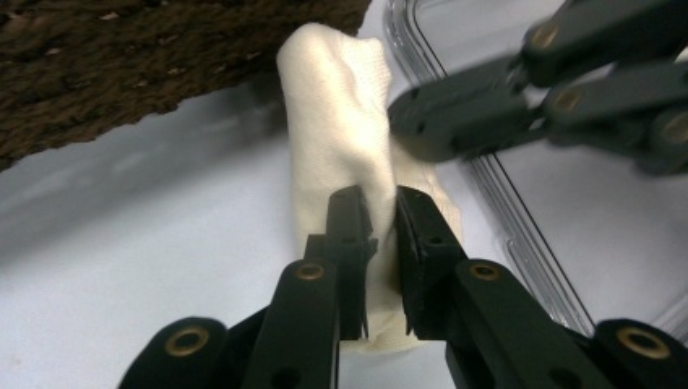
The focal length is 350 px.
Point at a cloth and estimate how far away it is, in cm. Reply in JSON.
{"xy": [348, 154], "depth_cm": 8.6}
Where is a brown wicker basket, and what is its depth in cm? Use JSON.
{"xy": [106, 60], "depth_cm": 9.6}
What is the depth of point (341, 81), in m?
0.08
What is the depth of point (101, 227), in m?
0.11
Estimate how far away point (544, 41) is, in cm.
9.2
